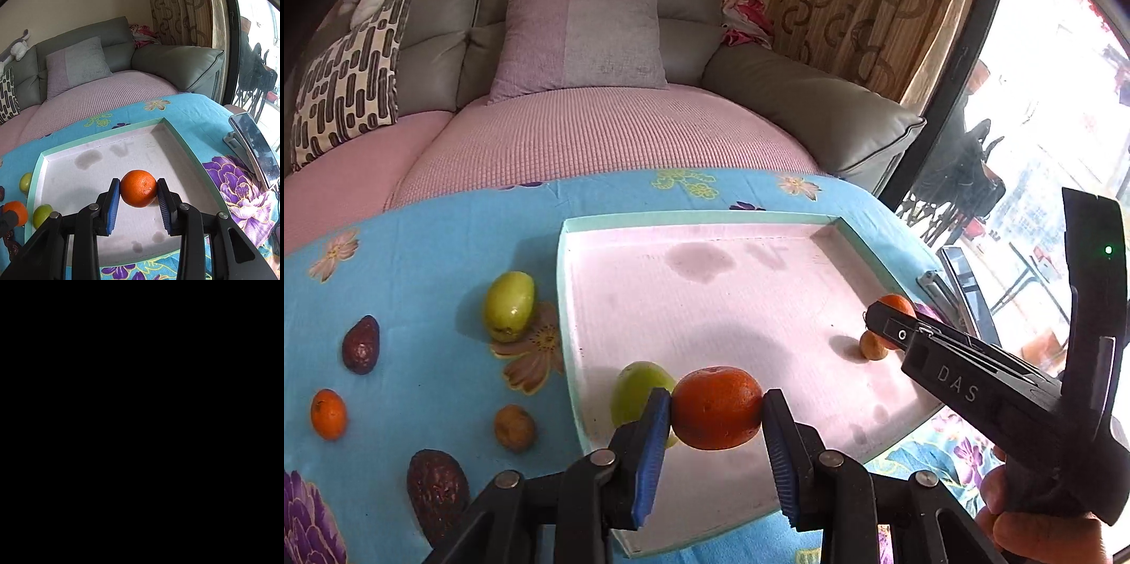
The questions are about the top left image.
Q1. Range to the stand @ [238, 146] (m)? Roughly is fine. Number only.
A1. 0.22

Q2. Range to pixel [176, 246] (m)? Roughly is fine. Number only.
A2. 0.12

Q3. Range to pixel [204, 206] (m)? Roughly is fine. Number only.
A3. 0.16

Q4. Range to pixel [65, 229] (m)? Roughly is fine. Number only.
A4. 0.06

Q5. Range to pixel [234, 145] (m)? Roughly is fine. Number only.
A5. 0.23

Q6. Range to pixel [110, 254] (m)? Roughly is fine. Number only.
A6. 0.12

